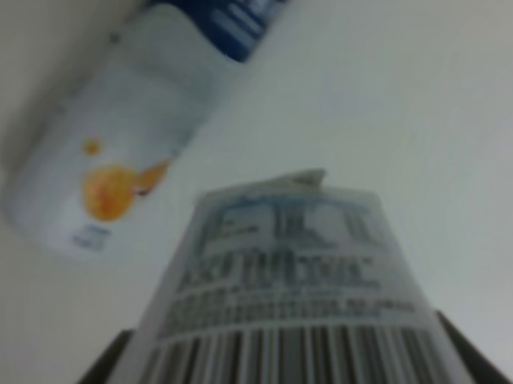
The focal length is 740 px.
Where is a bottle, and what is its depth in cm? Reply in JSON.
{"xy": [111, 141], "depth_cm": 28.6}
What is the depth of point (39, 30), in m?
0.329
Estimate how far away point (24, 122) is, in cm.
33.2
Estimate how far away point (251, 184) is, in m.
0.337
